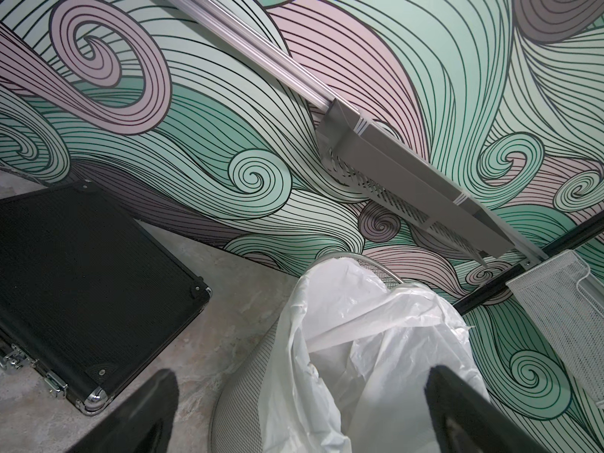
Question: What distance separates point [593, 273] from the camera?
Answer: around 613 millimeters

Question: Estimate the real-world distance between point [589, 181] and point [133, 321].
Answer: around 933 millimeters

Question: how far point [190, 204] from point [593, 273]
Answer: around 968 millimeters

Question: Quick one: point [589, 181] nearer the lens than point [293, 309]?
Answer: no

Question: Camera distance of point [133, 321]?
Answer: around 349 millimeters

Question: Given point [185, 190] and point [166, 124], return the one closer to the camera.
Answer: point [166, 124]

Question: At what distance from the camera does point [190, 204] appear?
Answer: around 553 millimeters

